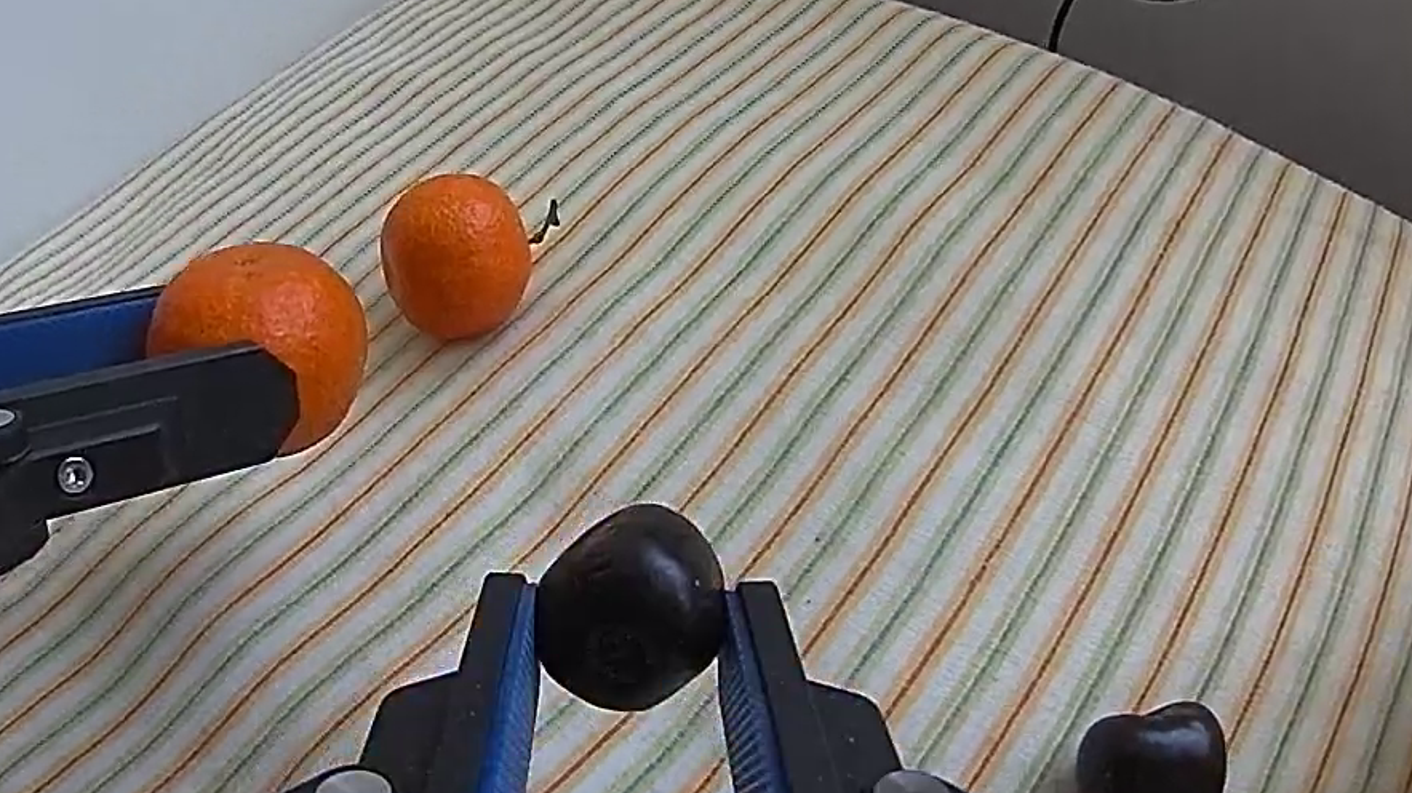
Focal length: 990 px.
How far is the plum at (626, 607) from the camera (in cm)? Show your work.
Real size ≈ 2.2 cm
Opposite edges: (574, 541), (688, 684)
Size in pixels = sqrt((688 - 574)^2 + (684 - 541)^2) = 183 px
Depth = focal length * real size / size in pixels = 990 * 2.2 / 183 = 11.9 cm
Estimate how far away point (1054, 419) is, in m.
0.186
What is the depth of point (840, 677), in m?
0.158
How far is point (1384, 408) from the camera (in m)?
0.170
